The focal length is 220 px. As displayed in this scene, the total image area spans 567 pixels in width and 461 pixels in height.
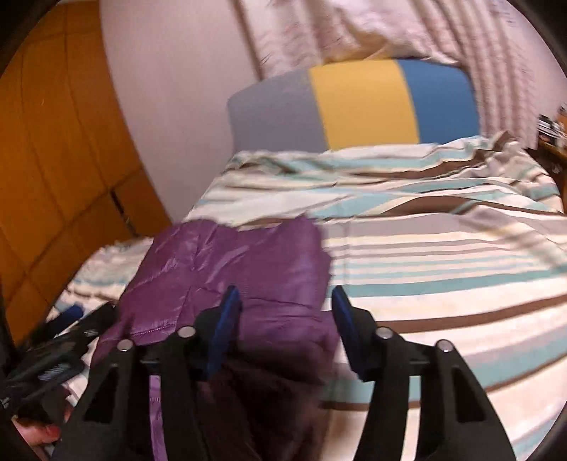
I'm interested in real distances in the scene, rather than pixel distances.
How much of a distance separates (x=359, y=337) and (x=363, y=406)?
13.1cm

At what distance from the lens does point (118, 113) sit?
43.55 inches

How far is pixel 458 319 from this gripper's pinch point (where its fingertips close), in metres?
0.200

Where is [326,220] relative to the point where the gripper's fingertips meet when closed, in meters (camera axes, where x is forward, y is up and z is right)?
(0.240, 0.069, 0.073)

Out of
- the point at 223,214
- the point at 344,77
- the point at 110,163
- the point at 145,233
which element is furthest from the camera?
the point at 145,233

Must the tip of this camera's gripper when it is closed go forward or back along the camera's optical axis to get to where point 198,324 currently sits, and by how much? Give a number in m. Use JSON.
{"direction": "back", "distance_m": 0.045}

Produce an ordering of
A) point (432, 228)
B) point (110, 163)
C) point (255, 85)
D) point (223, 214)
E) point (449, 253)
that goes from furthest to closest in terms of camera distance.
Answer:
point (110, 163), point (255, 85), point (223, 214), point (432, 228), point (449, 253)

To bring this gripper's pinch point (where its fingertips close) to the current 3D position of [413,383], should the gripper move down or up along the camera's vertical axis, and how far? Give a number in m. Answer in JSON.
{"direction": "down", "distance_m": 0.097}

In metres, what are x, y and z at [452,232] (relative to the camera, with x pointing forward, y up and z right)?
(0.257, 0.011, 0.255)

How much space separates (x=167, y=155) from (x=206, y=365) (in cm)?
167.6

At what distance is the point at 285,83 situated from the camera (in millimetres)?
739

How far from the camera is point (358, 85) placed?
671 mm

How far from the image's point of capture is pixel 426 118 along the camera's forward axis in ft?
2.134

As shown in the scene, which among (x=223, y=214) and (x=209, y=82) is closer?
(x=223, y=214)

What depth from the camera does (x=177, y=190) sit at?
1.546 m

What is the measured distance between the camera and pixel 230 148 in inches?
49.09

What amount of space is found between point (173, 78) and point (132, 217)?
1.020 metres

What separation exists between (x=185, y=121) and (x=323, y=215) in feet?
4.230

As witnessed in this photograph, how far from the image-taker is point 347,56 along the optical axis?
0.699m

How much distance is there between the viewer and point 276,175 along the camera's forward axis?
0.721m

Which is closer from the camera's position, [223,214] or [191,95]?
[223,214]

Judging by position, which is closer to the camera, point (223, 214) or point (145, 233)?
point (223, 214)

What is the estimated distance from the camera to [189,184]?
1.480m

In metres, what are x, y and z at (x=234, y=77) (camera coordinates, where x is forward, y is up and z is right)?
(0.963, 0.913, -0.274)

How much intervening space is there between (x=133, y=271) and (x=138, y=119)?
1.482 meters

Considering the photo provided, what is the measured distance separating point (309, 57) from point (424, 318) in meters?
1.128

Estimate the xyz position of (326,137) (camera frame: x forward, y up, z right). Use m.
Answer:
(0.785, 0.403, 0.173)
